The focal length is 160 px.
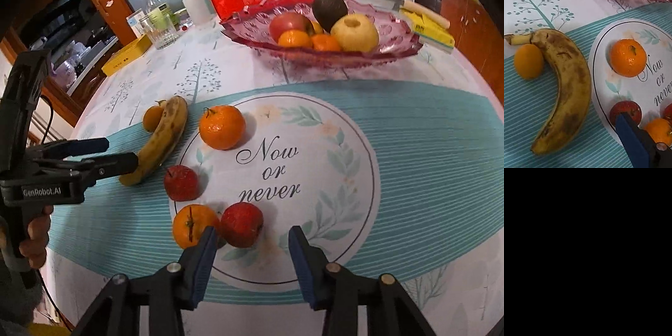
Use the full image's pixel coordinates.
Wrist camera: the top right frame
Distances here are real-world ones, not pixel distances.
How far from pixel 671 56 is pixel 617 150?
0.171 m

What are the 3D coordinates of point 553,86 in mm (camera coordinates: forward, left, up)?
(167, 37, -3)

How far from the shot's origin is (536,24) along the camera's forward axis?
0.605ft

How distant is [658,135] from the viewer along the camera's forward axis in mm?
150

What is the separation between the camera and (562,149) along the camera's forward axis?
15.0 cm

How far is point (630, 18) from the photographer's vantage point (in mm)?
233

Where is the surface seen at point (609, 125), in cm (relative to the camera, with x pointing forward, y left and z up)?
(17.1, -2.5, -4.6)

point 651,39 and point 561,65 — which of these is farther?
point 651,39

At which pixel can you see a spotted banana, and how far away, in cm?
(568, 92), 14.1 cm

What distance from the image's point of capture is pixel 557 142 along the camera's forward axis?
0.418 feet

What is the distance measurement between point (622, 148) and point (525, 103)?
11.9 cm

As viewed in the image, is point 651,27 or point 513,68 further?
point 651,27

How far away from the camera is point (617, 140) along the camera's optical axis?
16.8 centimetres

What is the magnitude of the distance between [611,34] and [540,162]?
183 mm

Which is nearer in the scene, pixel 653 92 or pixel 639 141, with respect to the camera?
pixel 639 141

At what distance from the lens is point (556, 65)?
0.494ft

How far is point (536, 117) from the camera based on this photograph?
15.2 cm

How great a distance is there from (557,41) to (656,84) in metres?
0.145
